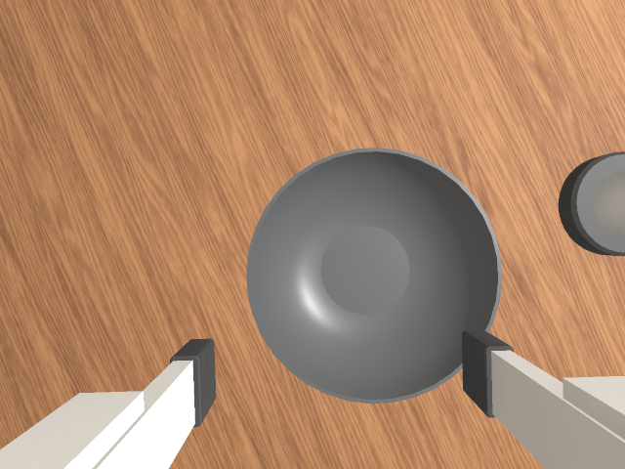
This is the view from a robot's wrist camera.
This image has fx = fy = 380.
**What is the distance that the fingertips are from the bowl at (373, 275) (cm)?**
18.4

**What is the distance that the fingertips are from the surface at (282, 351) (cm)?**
14.2

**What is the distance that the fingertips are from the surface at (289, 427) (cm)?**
21.7

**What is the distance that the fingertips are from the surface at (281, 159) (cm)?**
22.6

